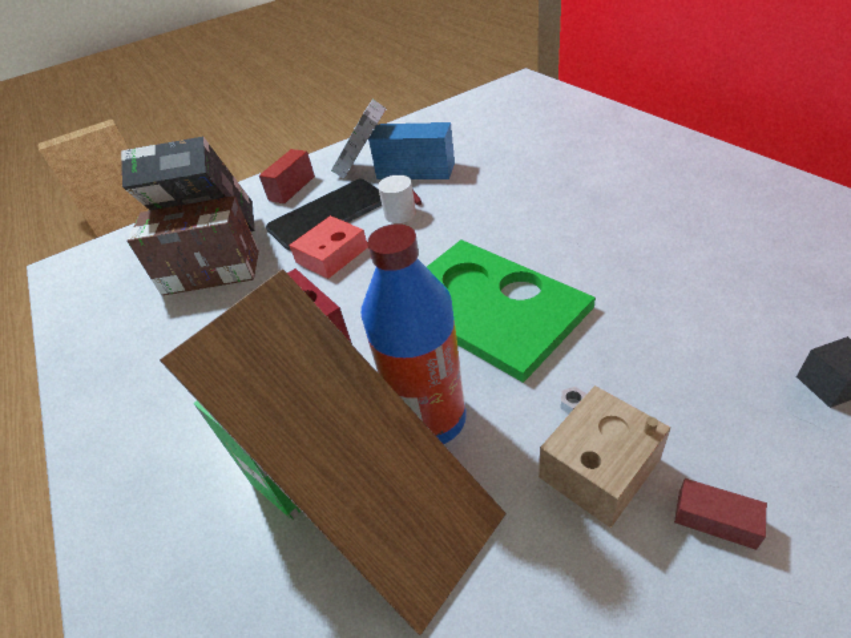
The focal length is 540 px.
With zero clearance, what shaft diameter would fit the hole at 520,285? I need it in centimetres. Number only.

4

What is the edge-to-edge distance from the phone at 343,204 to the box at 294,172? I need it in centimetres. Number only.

3

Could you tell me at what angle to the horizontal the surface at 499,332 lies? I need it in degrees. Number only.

0

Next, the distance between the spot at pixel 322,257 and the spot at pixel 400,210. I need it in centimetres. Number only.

12

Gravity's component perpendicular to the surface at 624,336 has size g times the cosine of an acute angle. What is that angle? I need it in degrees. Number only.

0

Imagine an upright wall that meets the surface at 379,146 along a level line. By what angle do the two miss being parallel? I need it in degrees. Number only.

0

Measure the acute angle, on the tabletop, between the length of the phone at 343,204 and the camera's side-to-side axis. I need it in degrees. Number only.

37

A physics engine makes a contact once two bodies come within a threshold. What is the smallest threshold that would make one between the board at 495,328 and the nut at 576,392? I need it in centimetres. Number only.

3

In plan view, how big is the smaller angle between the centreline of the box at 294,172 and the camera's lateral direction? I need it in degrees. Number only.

64

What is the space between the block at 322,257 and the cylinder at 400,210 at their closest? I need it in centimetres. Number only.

5

